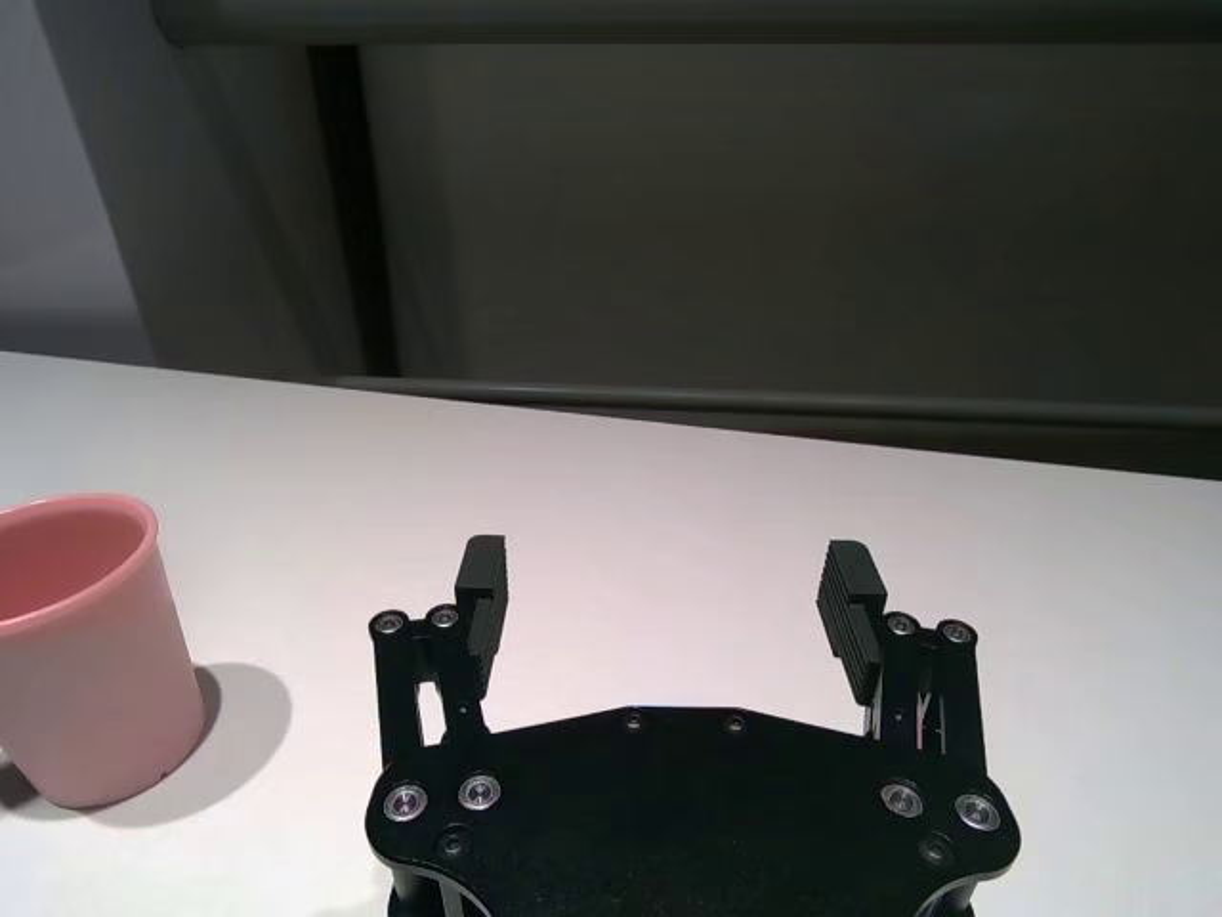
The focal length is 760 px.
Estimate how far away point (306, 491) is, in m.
0.399
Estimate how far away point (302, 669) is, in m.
0.291
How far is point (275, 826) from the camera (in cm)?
23.4
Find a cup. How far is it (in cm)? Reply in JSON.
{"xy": [100, 688], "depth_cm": 21.8}
